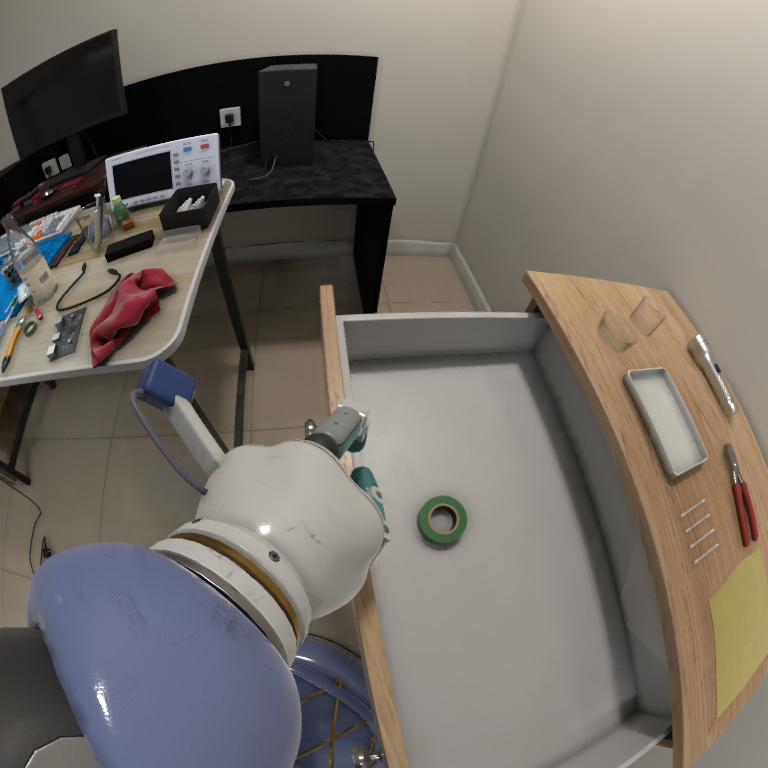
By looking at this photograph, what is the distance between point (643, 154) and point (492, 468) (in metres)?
0.869

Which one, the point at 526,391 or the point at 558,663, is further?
the point at 526,391

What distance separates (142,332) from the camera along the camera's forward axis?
407 mm

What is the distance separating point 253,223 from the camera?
147.9 centimetres

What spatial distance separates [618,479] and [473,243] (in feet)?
4.776

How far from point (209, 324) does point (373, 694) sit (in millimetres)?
1510

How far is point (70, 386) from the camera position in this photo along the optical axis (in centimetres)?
110.2

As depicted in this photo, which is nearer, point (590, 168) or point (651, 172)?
point (651, 172)

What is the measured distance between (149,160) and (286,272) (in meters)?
1.093

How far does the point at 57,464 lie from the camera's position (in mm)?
907

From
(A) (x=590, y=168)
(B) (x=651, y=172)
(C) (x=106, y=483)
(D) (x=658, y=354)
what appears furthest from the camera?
(C) (x=106, y=483)

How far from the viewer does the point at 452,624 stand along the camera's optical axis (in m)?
0.340

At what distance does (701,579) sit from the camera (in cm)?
24.0

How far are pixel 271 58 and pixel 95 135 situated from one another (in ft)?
2.732

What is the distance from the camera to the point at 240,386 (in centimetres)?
107.8

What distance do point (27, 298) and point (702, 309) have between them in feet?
4.768

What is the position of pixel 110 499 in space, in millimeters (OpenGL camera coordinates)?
(-980, -414, -898)

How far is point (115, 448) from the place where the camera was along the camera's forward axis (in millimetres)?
1005

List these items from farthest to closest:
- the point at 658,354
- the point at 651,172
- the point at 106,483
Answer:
1. the point at 106,483
2. the point at 651,172
3. the point at 658,354

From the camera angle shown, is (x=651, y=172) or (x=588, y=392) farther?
(x=651, y=172)

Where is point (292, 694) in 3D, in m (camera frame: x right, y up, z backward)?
(-0.021, -0.072, -0.054)

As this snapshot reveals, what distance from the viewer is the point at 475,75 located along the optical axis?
996 millimetres

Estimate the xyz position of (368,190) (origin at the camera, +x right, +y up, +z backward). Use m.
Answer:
(-0.045, 0.567, -0.890)
